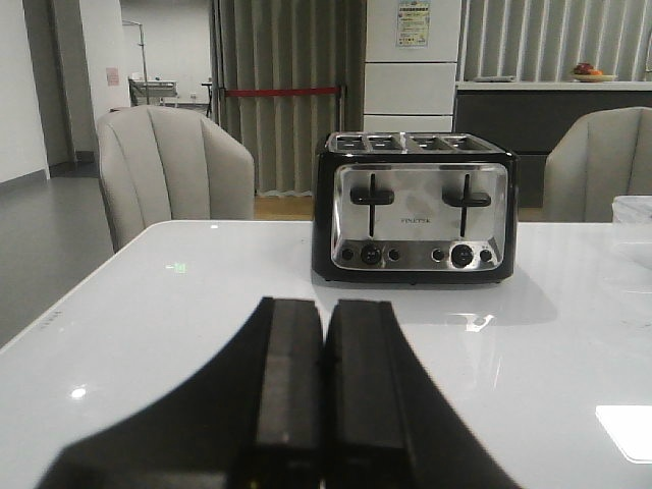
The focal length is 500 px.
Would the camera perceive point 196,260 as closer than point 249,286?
No

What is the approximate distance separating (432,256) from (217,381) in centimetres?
57.4

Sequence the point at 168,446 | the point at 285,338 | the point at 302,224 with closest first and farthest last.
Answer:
the point at 168,446 → the point at 285,338 → the point at 302,224

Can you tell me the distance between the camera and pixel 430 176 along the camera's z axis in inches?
24.19

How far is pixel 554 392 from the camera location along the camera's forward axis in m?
0.440

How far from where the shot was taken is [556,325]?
55.7cm

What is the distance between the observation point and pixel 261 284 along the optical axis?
666 millimetres

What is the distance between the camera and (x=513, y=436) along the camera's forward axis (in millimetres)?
386

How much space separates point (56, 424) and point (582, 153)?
1.660 metres

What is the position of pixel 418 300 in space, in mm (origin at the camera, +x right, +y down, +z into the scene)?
(113, 97, 619)

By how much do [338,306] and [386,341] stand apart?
17mm

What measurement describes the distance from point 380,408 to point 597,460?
369 mm

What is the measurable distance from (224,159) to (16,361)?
127.0 centimetres

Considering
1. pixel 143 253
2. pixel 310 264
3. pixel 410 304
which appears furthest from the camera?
pixel 143 253

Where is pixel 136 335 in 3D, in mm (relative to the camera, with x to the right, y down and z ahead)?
(-205, 122, 540)

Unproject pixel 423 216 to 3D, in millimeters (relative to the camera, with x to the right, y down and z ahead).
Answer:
(121, -7, 628)

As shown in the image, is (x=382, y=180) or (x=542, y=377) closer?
(x=542, y=377)

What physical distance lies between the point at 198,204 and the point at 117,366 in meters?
1.263

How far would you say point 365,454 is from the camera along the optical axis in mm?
70

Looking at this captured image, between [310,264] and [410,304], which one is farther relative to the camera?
[310,264]

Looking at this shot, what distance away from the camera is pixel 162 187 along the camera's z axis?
1.641 meters

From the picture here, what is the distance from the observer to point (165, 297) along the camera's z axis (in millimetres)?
630

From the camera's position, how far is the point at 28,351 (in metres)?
0.510
